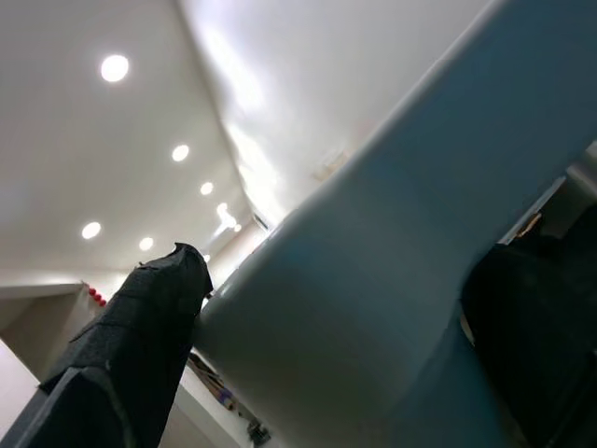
Camera distance of the spot at pixel 361,162? Roughly is fine. Tell me briefly.

8 cm from the camera.

Can you tell how far the spot at pixel 367,421 is from the camera? Roughly is fine. Tell me briefly.

8 cm.

Between the spot at pixel 367,421 and the spot at pixel 361,162, what's the distance? Roughly is fine. Tell me briefly.

Close to 5 cm.

